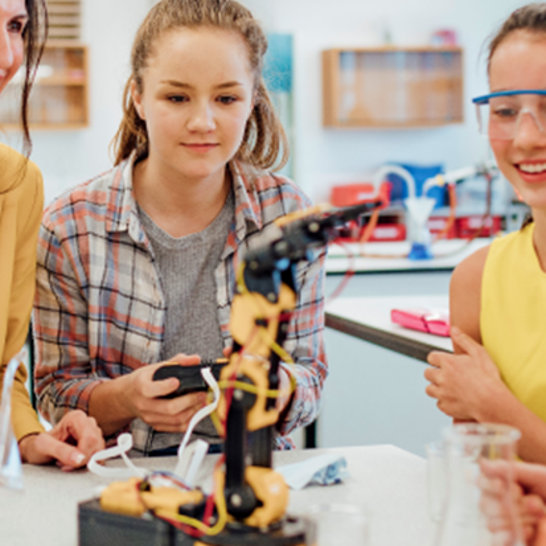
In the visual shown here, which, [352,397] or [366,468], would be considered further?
[352,397]

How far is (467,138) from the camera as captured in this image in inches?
62.8

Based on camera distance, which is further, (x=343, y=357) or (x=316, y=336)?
(x=343, y=357)

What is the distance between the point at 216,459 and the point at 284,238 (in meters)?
0.52

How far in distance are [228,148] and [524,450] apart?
22.1 inches

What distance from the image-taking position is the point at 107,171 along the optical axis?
1583 mm

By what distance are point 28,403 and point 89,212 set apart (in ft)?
0.98

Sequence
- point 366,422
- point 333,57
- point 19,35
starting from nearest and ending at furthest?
point 19,35, point 333,57, point 366,422

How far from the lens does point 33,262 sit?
1448 millimetres

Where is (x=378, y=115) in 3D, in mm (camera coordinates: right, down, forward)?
(170, -253, 1628)

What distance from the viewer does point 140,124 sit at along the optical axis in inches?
62.5

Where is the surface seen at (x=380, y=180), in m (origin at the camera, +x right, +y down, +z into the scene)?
(0.18, -0.16, 1.72)

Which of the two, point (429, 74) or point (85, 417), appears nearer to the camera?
point (85, 417)

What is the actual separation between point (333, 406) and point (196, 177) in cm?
169

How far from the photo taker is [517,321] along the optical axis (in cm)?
127

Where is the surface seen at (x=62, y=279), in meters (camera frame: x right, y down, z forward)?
(-0.32, 0.01, 1.51)

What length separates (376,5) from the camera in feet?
4.85

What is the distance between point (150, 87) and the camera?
4.74 feet

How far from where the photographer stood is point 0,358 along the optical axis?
1.39 metres

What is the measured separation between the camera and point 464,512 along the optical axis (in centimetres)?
102

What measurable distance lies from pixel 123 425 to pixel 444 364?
0.49 meters

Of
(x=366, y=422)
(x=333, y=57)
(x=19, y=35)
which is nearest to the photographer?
(x=19, y=35)

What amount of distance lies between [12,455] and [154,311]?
33cm
